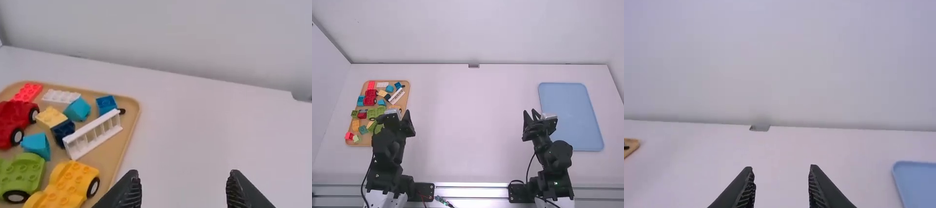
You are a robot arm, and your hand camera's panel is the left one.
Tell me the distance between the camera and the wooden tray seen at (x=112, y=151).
15.3 in.
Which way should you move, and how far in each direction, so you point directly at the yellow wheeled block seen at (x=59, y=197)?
Left 6.1 in, down 6.9 in.
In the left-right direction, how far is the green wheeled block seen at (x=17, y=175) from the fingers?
Left 8.7 in.
